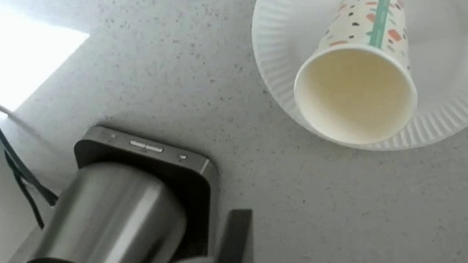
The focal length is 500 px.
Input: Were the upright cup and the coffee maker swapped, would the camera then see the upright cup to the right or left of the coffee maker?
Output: left
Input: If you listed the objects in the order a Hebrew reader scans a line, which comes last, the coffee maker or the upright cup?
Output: the coffee maker
